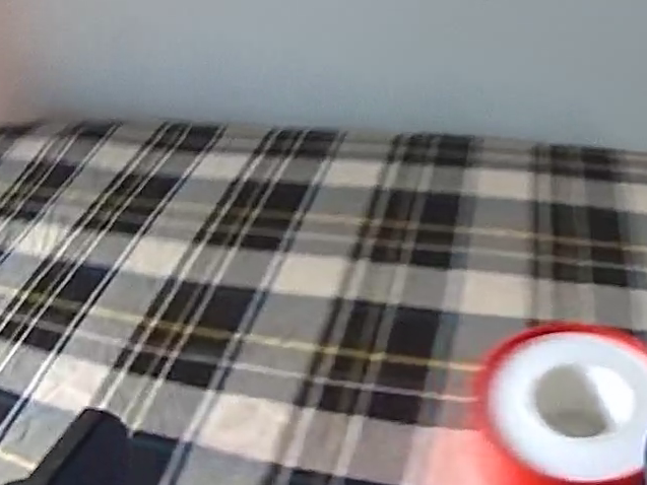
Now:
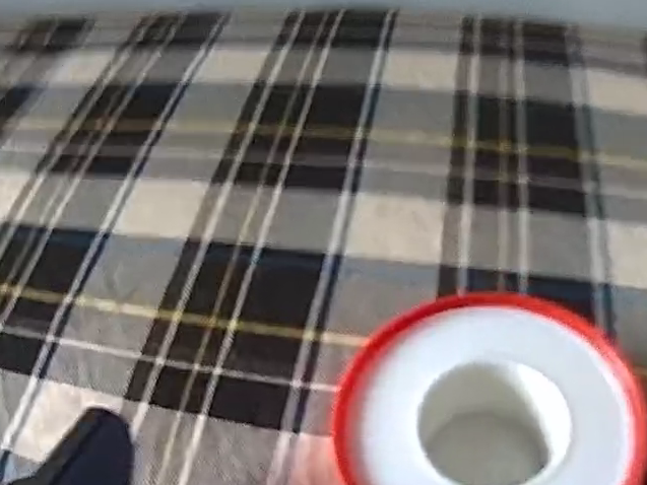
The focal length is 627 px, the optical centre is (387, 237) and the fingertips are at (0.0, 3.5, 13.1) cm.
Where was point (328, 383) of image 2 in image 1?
[454, 395]
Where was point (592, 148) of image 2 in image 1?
[635, 241]
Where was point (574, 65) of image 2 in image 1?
[620, 181]
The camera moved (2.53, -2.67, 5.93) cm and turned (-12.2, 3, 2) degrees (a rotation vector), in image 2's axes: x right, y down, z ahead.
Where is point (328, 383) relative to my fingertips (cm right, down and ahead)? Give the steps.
Same point in image 1: (454, 395)
Lens distortion: small
With the camera's turn undone = (454, 395) rotated by (12.2, -3, -2) degrees = (422, 256)
Shift in y = 256 − 383 = -127 px
Pixels from centre = 256 − 237 = 19 px
Depth = (focal length × move down − pixels from centre × move ahead) / shift = (627 × (-2.67) − 19 × 5.93) / (-127) = (-1674.09 − 112.67) / (-127) = -1786.76 / (-127) = 14.1 cm
Right of the camera = (x − centre x) × depth / focal length = (328 − 387) × 14.1 / 627 = -1.3 cm
Down from the camera = (y − centre y) × depth / focal length = (383 − 237) × 14.1 / 627 = 3.3 cm
Offset = (right, down, depth) − fingertips = (-1.3, 3.3, 14.1) − (0.0, 3.5, 13.1) = (-1.3, -0.2, 1.0) cm
Would the fingertips close on that exact spot? maybe
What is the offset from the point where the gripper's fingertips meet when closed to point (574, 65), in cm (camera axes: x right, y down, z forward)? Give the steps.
Same point in image 1: (620, 181)
Lens distortion: too large to triangulate
Depth by eye ≈ 21.6 cm
Right of the camera ≈ 6.8 cm
Down from the camera ≈ -6.3 cm
Offset = (right, down, depth) − fingertips = (6.8, -6.3, 21.6) − (0.0, 3.5, 13.1) = (6.8, -9.8, 8.5) cm
Would the fingertips close on that exact spot? no
